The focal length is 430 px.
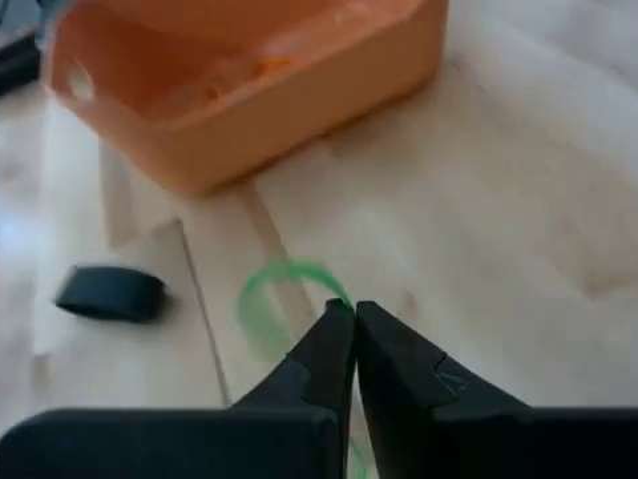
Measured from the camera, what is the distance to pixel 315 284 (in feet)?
0.60

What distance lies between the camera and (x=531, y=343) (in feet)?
0.48

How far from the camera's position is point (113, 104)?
174 millimetres

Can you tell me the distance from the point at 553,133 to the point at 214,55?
22.0cm

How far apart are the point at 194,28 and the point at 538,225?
244 millimetres

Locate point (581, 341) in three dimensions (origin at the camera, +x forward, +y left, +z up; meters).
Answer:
(0.141, -0.086, -0.034)

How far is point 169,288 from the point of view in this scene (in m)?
0.20

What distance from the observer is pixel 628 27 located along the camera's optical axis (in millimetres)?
228

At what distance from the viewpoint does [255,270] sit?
19.6 centimetres

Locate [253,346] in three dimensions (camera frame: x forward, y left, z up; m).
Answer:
(0.173, 0.027, -0.043)

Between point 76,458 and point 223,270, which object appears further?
point 223,270

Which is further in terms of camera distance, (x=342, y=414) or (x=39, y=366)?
(x=39, y=366)

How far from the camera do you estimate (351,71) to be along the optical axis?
20.8 centimetres

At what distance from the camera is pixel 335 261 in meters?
0.19

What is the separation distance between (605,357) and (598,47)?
6.78 inches

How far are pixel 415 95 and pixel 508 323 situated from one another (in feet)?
0.47

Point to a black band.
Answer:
(109,292)

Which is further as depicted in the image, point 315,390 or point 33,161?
point 33,161
